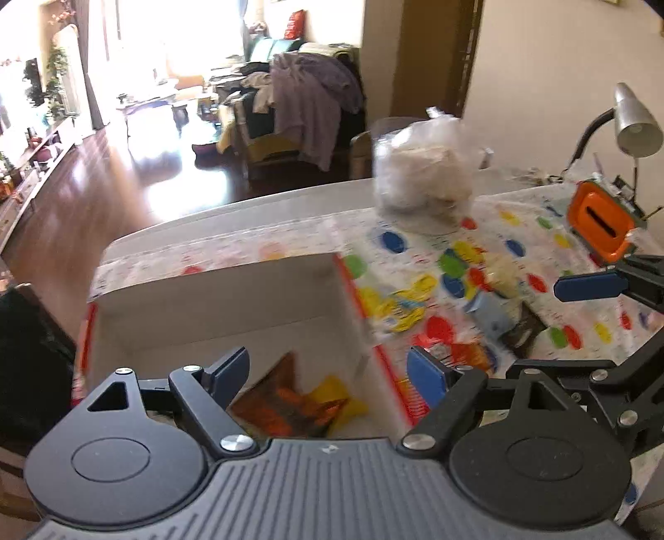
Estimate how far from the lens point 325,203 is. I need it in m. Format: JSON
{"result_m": 0.57}

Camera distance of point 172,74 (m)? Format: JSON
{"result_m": 3.18}

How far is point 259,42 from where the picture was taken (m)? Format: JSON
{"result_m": 3.07}

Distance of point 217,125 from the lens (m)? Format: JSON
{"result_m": 2.51}

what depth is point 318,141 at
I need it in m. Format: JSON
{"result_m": 1.79}

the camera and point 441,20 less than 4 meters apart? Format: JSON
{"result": true}

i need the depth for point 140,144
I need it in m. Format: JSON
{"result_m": 2.68}

